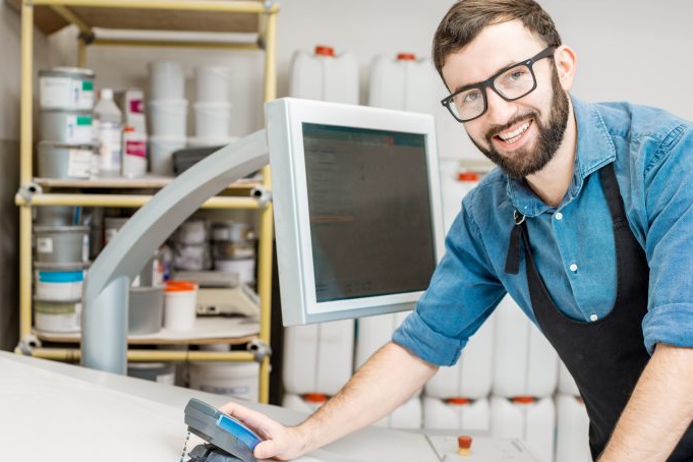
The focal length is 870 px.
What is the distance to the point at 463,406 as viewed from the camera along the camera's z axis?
112 inches

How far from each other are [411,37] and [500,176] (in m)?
1.84

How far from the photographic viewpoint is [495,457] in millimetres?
1556

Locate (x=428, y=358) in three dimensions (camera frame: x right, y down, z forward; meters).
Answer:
(0.14, 0.21, 1.43)

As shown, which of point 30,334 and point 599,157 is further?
point 30,334

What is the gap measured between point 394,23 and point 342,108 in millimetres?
1988

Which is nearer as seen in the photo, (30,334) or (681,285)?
(681,285)

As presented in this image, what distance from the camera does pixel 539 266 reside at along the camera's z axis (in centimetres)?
138

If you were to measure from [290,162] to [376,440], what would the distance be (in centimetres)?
59

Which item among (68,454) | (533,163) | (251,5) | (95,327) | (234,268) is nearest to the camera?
(68,454)

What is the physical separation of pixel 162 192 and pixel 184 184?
0.05 m

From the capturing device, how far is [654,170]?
47.5 inches

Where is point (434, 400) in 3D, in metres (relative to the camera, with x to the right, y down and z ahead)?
(0.29, 0.56, 2.86)

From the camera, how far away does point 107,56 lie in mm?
3104

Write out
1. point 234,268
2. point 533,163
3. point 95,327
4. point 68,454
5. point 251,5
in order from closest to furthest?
point 68,454 < point 533,163 < point 95,327 < point 251,5 < point 234,268

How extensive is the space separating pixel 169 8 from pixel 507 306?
1.38m

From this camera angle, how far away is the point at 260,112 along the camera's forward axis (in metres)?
3.14

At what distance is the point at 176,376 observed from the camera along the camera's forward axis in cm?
279

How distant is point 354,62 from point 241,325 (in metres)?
0.99

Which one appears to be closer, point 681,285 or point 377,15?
point 681,285

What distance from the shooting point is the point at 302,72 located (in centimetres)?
288

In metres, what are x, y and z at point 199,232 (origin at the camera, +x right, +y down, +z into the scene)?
(-0.48, 0.01, 2.81)

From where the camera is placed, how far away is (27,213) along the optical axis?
2368 millimetres
